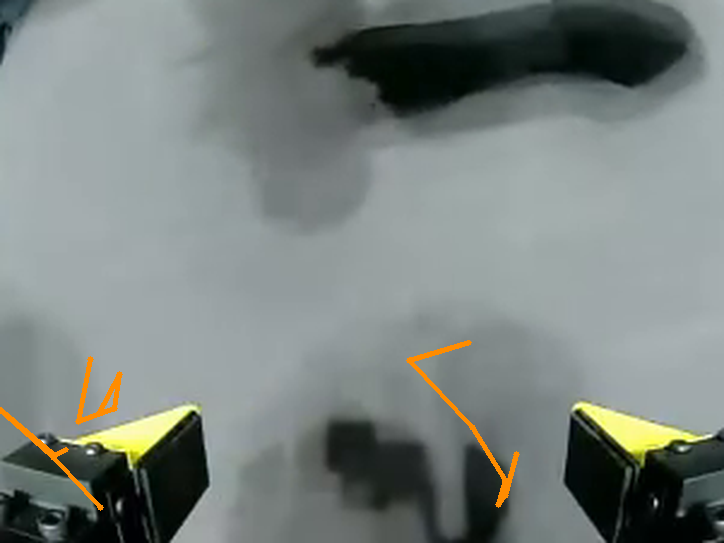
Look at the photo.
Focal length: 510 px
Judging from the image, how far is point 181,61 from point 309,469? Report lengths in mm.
280 mm

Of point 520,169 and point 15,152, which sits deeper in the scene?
point 15,152

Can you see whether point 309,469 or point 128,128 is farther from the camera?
point 128,128

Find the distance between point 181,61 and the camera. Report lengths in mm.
325 mm

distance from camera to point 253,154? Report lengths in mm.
292 mm

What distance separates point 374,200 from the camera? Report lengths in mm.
274 mm

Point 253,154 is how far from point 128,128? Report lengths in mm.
100 mm

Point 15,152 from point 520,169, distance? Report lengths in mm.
361 mm

